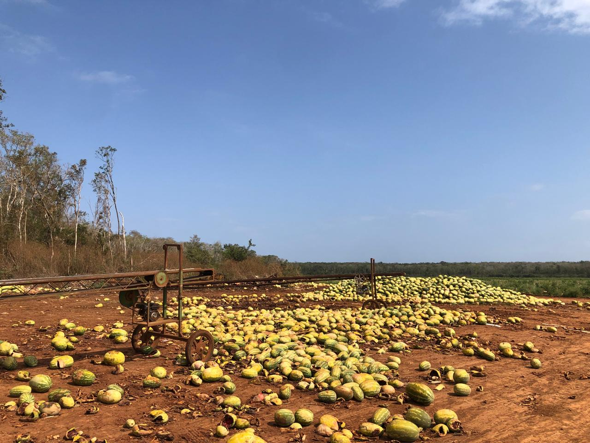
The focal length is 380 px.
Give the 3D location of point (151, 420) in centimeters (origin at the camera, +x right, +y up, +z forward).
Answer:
(-140, -194, 373)

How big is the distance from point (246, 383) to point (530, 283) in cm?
2420

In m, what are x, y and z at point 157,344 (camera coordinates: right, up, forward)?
(-2.29, -2.03, 6.33)

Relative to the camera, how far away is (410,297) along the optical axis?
51.6ft

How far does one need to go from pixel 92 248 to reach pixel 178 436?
75.2 feet

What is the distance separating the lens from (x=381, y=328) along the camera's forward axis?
8.29 metres

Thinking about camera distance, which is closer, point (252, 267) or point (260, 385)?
point (260, 385)

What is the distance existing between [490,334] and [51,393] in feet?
27.5

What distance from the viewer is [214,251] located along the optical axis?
3481 cm

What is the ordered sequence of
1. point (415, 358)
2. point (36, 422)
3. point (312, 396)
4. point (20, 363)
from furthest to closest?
point (415, 358) → point (20, 363) → point (312, 396) → point (36, 422)

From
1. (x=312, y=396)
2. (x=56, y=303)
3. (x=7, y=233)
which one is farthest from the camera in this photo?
(x=7, y=233)

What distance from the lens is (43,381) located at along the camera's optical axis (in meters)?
4.39

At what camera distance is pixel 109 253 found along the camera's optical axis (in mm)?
23094

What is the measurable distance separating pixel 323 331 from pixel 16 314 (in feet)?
26.0

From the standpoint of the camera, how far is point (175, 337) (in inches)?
221

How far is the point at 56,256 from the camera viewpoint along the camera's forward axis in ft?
67.5

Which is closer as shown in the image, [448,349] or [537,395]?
[537,395]

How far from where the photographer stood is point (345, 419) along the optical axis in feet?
13.1

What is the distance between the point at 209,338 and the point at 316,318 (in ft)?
12.8

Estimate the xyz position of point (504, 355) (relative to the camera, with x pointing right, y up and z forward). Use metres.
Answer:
(3.72, -2.38, 6.79)

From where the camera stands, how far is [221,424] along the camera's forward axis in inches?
142

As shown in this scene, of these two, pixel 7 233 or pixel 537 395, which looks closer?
pixel 537 395

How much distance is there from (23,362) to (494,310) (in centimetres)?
1274
